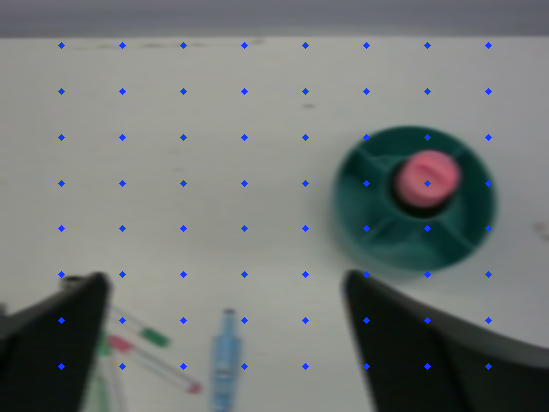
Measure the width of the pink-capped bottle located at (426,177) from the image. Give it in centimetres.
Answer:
Probably around 4.4 cm.
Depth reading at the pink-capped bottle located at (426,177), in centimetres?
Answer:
Around 32.6 cm.
